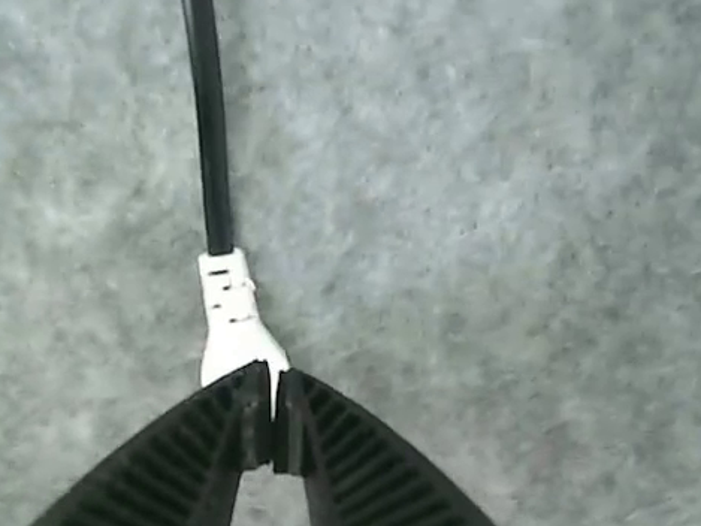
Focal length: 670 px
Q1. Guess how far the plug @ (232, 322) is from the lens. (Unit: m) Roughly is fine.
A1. 0.15 m

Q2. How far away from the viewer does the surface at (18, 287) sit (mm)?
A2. 139 mm

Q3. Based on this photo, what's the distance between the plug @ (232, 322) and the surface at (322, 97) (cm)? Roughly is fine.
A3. 5 cm

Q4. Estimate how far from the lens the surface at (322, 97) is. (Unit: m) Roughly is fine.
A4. 0.13 m

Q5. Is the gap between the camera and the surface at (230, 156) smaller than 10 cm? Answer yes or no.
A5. no

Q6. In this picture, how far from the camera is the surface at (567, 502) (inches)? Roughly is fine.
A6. 7 in

